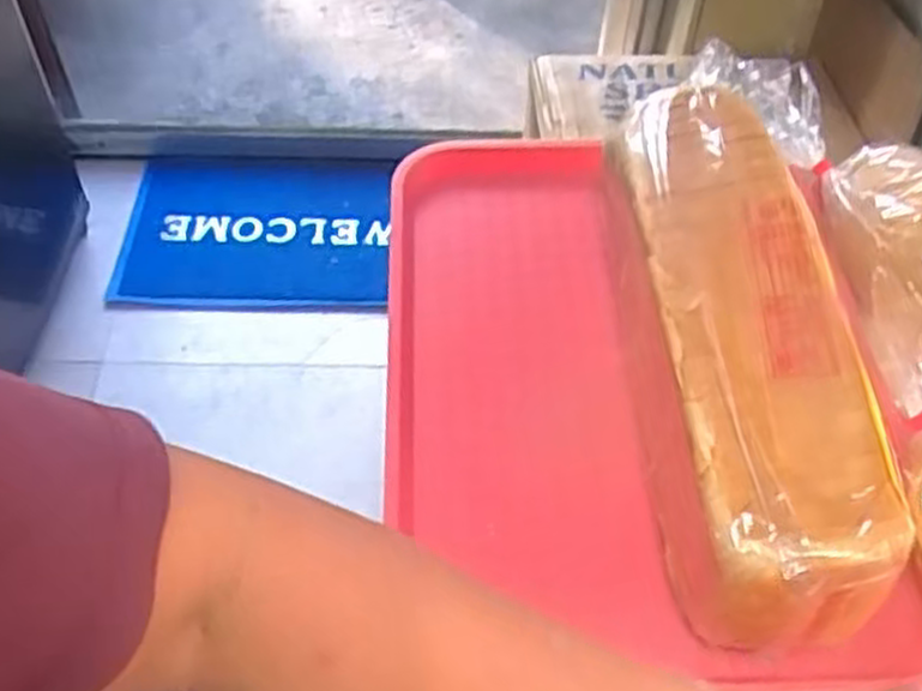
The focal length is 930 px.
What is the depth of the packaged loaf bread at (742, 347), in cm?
53.4
